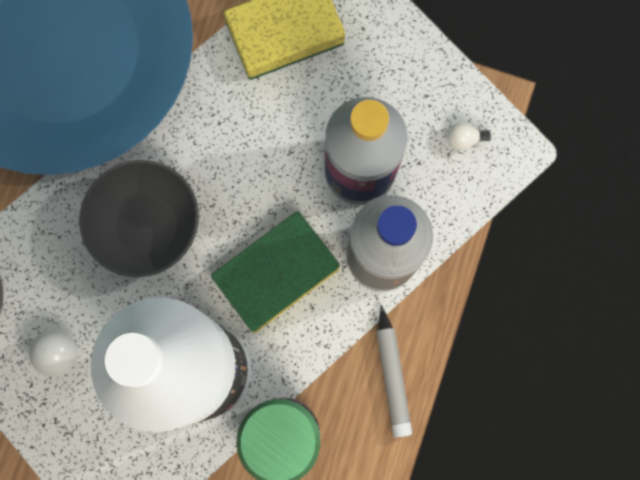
Point (375, 171) to the bulb near (466, 136), how far, in m? -> 0.141 m
How far off is point (249, 263) from whoever took this picture, in m? -> 0.779 m
What's the depth of the can near (279, 440) in this frame, in m? -> 0.656 m
From the camera's point of view, which is nearer: the sponge near (282, 32) or point (375, 171)? -> point (375, 171)
am i right that point (354, 142) is further from camera than the bulb near (466, 136)
(yes/no) -> no
Work out how far point (287, 20) is from the camera's viewpoint. [m] -> 0.817 m
Please report how much more distance separates the camera from point (493, 307) than from point (334, 87). [m] -> 0.760 m
